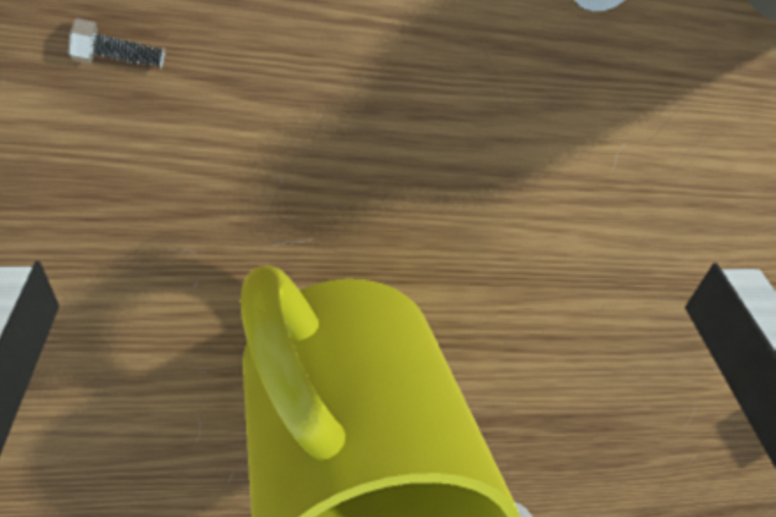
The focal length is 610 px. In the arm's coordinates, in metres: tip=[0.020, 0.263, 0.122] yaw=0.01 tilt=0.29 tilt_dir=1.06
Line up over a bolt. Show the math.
Bolt: pixel (109, 46)
Going straight down, the gripper lands at: (303, 102)
Gap right in the image ≈ -0.050 m
Gap up in the image ≈ 0.018 m
Image right, in the arm's axes = (cos(yaw), sin(yaw)) = (cos(0.01), sin(0.01)) = (1.000, 0.010)
Image up, in the arm's axes = (-sin(yaw), cos(yaw)) = (-0.010, 1.000)
Move = gap right * image right + gap up * image up = -0.050 * (1.000, 0.010) + 0.018 * (-0.010, 1.000) = (-0.050, 0.017) m
Target = tip + move = (0.020, 0.263) + (-0.050, 0.017) = (-0.030, 0.280) m
Length of the move = sqrt((-0.050)^2 + 0.017^2) = 0.053 m
Lined up already (within 0.02 m)? 0.053 >= 0.02, so no
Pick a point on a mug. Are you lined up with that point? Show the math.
Mug: pixel (373, 410)
Going straight down, the gripper lands at: (303, 102)
Gap right in the image ≈ 0.010 m
Gap up in the image ≈ -0.063 m
Image right, in the arm's axes = (cos(yaw), sin(yaw)) = (cos(0.01), sin(0.01)) = (1.000, 0.010)
Image up, in the arm's axes = (-sin(yaw), cos(yaw)) = (-0.010, 1.000)
Move = gap right * image right + gap up * image up = 0.010 * (1.000, 0.010) + (-0.063) * (-0.010, 1.000) = (0.011, -0.063) m
Target = tip + move = (0.020, 0.263) + (0.011, -0.063) = (0.031, 0.200) m
Length of the move = sqrt(0.011^2 + (-0.063)^2) = 0.064 m
Lined up (within 0.02 m)? 0.064 >= 0.02, so no
